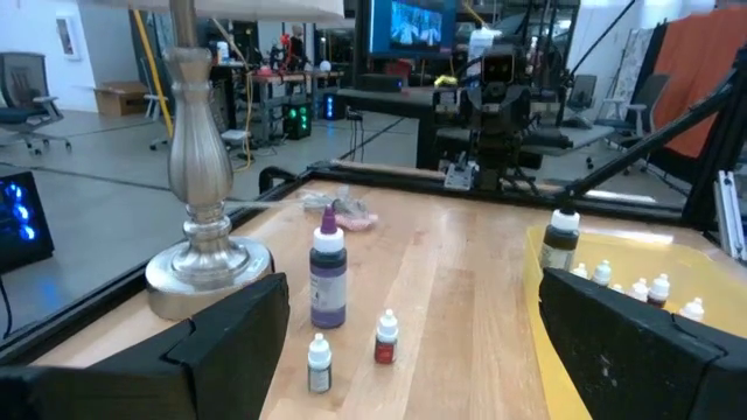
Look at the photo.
If a spotlight sweeping sideways lit the pale whitish cap at <642, 287> first and then the purple bottle at <328, 256>, which way was it moving, left or right?
Answer: Left
In a left-right flipped copy of this picture, which side would the white cap at <693, 308> be on relative to the purple bottle at <328, 256>, right or left?
Answer: Left
If the picture were mirrored top-to-bottom, would the pale whitish cap at <642, 287> then sit nearer the top edge than the small bottle at <320, 354>?
Answer: No
From the camera's view, to catch the small bottle at <320, 354> before it topples sideways into the pale whitish cap at <642, 287>, put the support on its right or left side?
Answer: Right
If the small bottle at <320, 354> were pushed toward the left edge of the photo, would it get horizontally farther from the white cap at <693, 308>?
Answer: Yes
